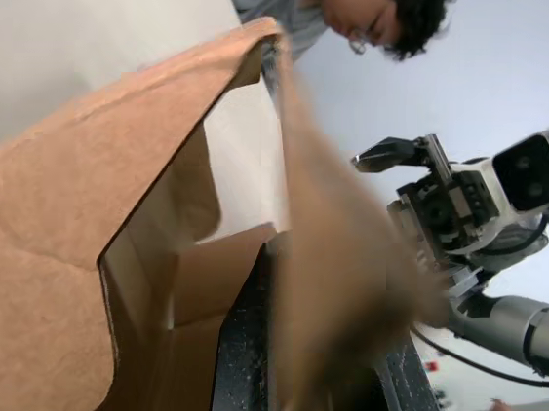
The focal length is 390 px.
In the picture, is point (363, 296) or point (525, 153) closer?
point (363, 296)

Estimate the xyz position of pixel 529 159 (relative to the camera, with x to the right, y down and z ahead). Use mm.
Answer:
(165, -30, 251)

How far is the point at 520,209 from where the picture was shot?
0.265 m

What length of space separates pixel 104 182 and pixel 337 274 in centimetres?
4.1

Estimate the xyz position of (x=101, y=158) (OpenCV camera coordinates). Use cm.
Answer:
(-2.5, -0.7, 5.5)

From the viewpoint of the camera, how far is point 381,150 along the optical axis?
292 millimetres

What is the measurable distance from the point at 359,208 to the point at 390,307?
18 mm

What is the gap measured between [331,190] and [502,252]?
1.019 feet

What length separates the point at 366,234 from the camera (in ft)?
0.222

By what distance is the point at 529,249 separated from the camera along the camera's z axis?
0.324 metres

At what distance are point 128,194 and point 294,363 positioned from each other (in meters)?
0.041

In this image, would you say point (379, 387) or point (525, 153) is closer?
point (379, 387)

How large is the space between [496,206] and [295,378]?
0.254 meters

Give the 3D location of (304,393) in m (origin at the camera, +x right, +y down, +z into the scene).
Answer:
(0.005, 0.033, 0.066)

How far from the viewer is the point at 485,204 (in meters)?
0.269

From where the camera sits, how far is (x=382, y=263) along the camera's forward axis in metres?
0.067

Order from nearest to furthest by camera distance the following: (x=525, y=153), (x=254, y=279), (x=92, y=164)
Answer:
(x=92, y=164) < (x=254, y=279) < (x=525, y=153)

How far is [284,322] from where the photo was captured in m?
0.071

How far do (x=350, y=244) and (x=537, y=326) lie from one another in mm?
361

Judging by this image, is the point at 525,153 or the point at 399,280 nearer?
the point at 399,280

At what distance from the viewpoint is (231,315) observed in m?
0.075

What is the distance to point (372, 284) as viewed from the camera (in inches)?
2.62

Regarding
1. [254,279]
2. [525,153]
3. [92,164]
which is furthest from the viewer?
[525,153]
